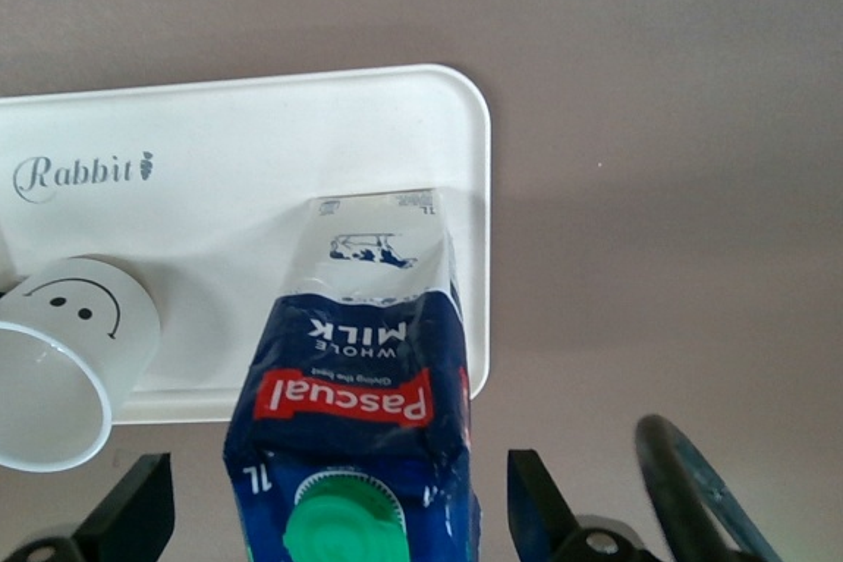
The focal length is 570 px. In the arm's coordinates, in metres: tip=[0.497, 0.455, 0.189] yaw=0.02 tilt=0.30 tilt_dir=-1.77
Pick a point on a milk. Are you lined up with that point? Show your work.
Milk: pixel (352, 457)
Spot straight below the gripper: (340, 459)
Error right in the picture ≈ 0.005 m
Error up in the picture ≈ 0.007 m
Picture right, in the arm's axes = (cos(yaw), sin(yaw)) = (cos(0.02), sin(0.02)) = (1.000, 0.020)
Picture up, in the arm's axes = (-sin(yaw), cos(yaw)) = (-0.020, 1.000)
Move = error right × picture right + error up × picture up = 0.005 × (1.000, 0.020) + 0.007 × (-0.020, 1.000) = (0.005, 0.007) m
New position = tip + move = (0.497, 0.455) + (0.005, 0.007) = (0.502, 0.462) m
Distance to move = √(0.005² + 0.007²) = 0.009 m
Lined up (within 0.02 m)? 0.009 < 0.02, so yes
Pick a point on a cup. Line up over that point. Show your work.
Cup: pixel (30, 369)
Spot straight below the gripper: (340, 459)
Error right in the picture ≈ -0.193 m
Error up in the picture ≈ -0.065 m, ignoring height (the point only appears above the landing spot because of the viewpoint)
Picture right, in the arm's axes = (cos(yaw), sin(yaw)) = (cos(0.02), sin(0.02)) = (1.000, 0.020)
Picture up, in the arm's axes = (-sin(yaw), cos(yaw)) = (-0.020, 1.000)
Move = error right × picture right + error up × picture up = -0.193 × (1.000, 0.020) + (-0.065) × (-0.020, 1.000) = (-0.192, -0.069) m
New position = tip + move = (0.497, 0.455) + (-0.192, -0.069) = (0.305, 0.386) m
Distance to move = √((-0.192)² + (-0.069)²) = 0.204 m
Lined up before the move (within 0.02 m)? 0.204 ≥ 0.02, so no
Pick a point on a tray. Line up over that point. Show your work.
Tray: pixel (214, 148)
Spot straight below the gripper: (340, 459)
Error right in the picture ≈ -0.089 m
Error up in the picture ≈ 0.049 m
Picture right, in the arm's axes = (cos(yaw), sin(yaw)) = (cos(0.02), sin(0.02)) = (1.000, 0.020)
Picture up, in the arm's axes = (-sin(yaw), cos(yaw)) = (-0.020, 1.000)
Move = error right × picture right + error up × picture up = -0.089 × (1.000, 0.020) + 0.049 × (-0.020, 1.000) = (-0.090, 0.047) m
New position = tip + move = (0.497, 0.455) + (-0.090, 0.047) = (0.407, 0.502) m
Distance to move = √((-0.090)² + 0.047²) = 0.102 m
Lined up before the move (within 0.02 m)? 0.102 ≥ 0.02, so no
